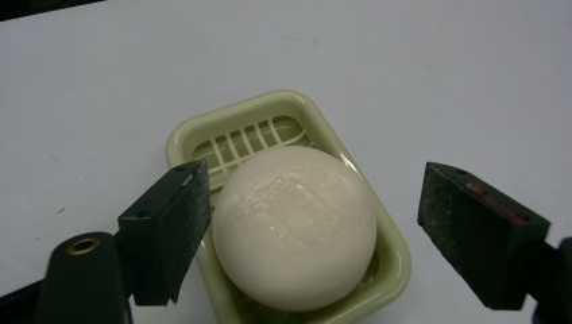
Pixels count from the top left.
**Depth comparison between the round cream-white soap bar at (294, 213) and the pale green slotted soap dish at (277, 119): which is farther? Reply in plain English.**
Of the round cream-white soap bar at (294, 213) and the pale green slotted soap dish at (277, 119), the camera is farther from the pale green slotted soap dish.

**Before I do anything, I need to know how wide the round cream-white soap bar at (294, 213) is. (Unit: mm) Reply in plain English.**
The real-world width of the round cream-white soap bar at (294, 213) is close to 62 millimetres.

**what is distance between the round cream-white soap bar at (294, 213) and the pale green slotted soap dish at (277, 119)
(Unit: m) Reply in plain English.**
The estimated distance from the pale green slotted soap dish at (277, 119) to the round cream-white soap bar at (294, 213) is 0.076 metres.

